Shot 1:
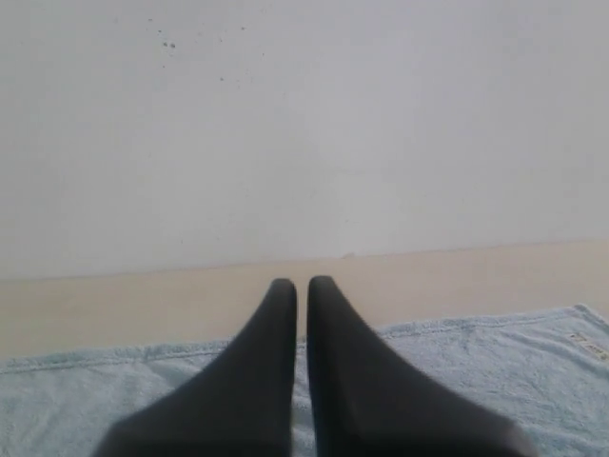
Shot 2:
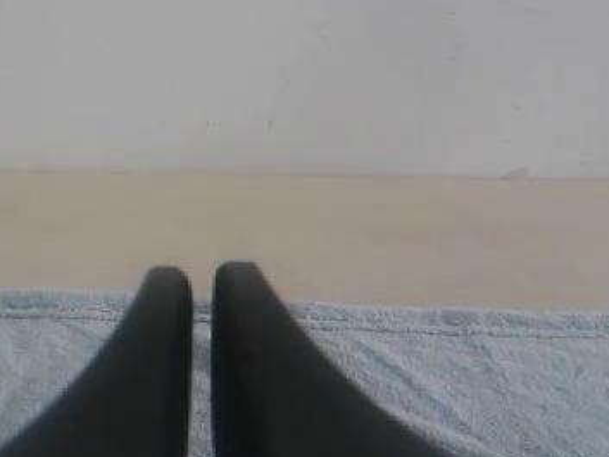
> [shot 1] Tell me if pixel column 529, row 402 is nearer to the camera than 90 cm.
yes
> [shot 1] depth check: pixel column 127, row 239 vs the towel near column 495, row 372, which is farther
Pixel column 127, row 239.
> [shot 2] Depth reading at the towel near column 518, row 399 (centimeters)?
Depth: 49.0 cm.
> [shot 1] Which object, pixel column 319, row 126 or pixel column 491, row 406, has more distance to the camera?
Pixel column 319, row 126, by depth.
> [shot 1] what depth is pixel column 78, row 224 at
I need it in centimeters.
About 64.8 cm from the camera.
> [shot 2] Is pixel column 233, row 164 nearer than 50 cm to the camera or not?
no
